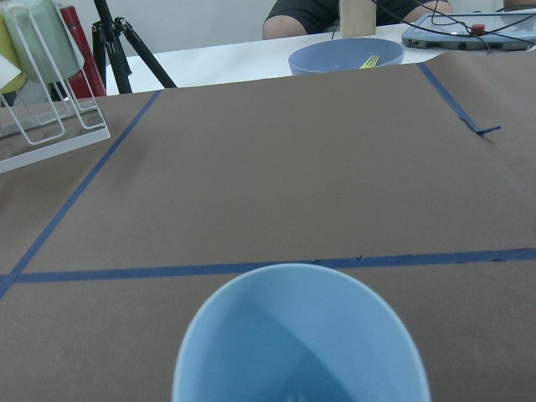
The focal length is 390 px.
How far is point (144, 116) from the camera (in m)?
0.540
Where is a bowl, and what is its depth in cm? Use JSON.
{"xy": [339, 54], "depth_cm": 74.3}
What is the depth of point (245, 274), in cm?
16.7
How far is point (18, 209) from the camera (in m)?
0.386
